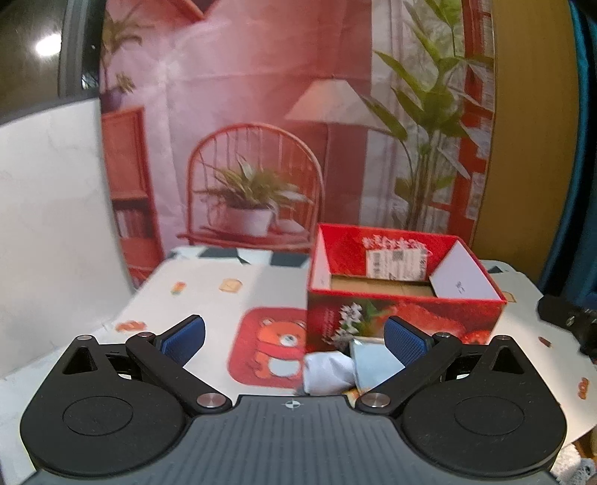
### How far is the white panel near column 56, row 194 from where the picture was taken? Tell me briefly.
I'd say 74.0 cm.

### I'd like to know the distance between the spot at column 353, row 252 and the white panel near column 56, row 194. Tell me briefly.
They're about 103.8 cm apart.

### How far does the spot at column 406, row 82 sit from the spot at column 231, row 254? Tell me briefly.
Estimated: 63.9 cm.

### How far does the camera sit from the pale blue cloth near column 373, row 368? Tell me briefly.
Roughly 31.3 cm from the viewpoint.

